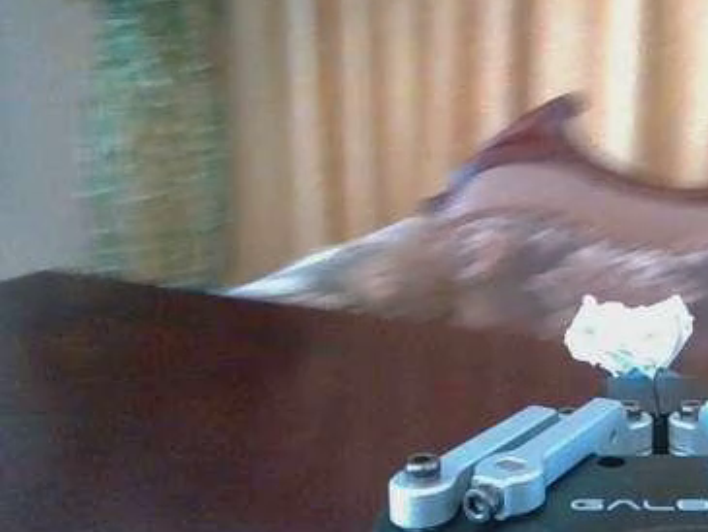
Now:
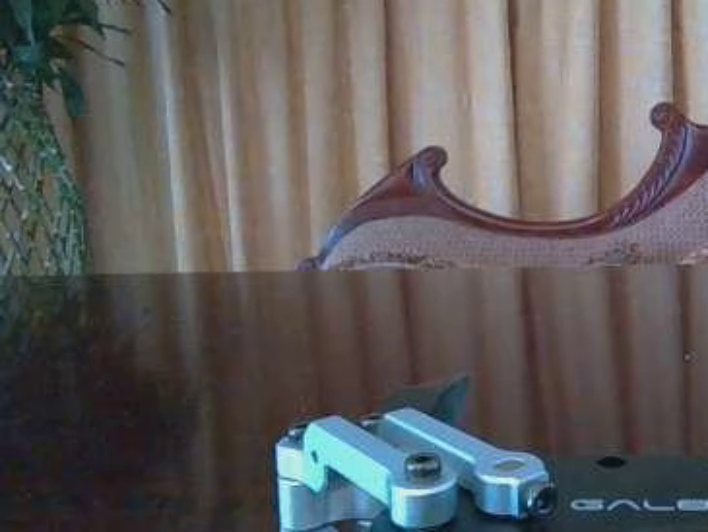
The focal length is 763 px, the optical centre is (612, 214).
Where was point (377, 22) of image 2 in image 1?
out of view
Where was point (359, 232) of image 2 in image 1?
[486, 177]
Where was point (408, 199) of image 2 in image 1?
[537, 147]
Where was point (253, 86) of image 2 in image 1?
[382, 5]
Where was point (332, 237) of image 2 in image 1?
[459, 178]
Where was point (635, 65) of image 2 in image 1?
out of view
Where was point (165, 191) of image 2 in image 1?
[294, 104]
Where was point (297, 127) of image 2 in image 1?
[424, 51]
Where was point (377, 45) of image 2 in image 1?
out of view
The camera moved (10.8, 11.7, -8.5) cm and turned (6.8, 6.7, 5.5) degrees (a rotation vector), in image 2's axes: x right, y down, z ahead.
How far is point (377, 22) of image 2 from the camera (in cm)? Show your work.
In image 1: out of view, so can't triangulate
Estimated depth ≈ 233.3 cm
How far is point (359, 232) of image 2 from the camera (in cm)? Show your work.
In image 1: (486, 177)
Lens distortion: small
With the camera's turn undone = (486, 177) rotated by (-6.8, -6.7, -5.5) degrees = (393, 285)
Shift in y = 285 − 232 = 53 px
Pixels from centre = 285 − 214 = 71 px
Depth = (focal length × move down − pixels from centre × move ahead) / shift = (763 × 11.7 − 71 × (-8.5)) / 53 = (8927.1 − (-603.5)) / 53 = 9530.6 / 53 = 179.8 cm
